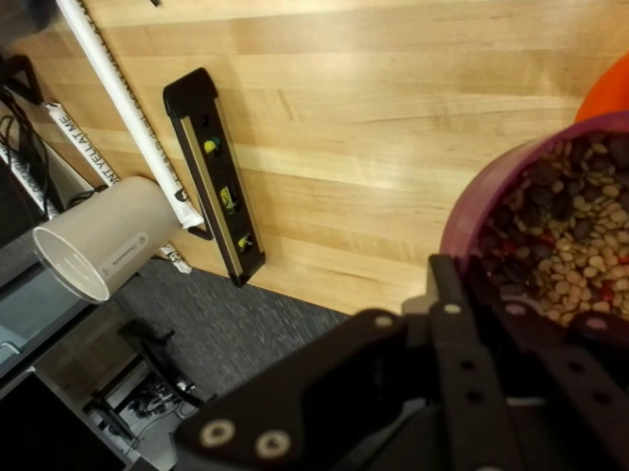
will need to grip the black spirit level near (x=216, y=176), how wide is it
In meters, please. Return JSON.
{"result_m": 0.043}
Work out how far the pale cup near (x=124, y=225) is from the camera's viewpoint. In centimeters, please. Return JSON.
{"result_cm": 50.5}
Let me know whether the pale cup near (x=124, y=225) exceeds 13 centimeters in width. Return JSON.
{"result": false}
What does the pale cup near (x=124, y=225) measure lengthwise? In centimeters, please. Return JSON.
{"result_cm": 14.2}
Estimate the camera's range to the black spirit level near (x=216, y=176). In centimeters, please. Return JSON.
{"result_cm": 43.1}
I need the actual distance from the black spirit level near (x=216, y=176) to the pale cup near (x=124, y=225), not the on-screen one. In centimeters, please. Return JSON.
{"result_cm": 14.7}
